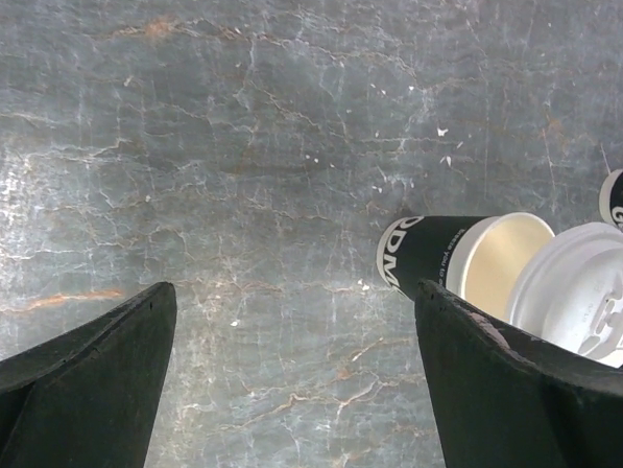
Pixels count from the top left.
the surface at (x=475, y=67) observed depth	384 mm
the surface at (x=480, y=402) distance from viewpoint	97 mm
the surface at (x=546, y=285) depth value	230 mm
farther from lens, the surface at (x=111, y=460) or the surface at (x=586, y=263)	The surface at (x=586, y=263)
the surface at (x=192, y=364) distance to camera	314 mm
